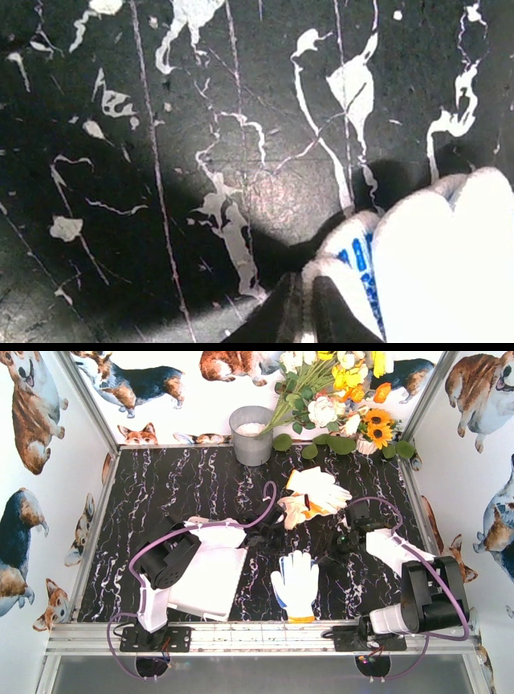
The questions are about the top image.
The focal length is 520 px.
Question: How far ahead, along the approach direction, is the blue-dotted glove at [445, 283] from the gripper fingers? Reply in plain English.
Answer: In the gripper's forward direction, the gap from the tips to the blue-dotted glove at [445, 283] measures 1.0 cm.

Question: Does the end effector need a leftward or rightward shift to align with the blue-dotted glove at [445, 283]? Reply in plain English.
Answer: To bring the tool in line with the blue-dotted glove at [445, 283], nudge it right.

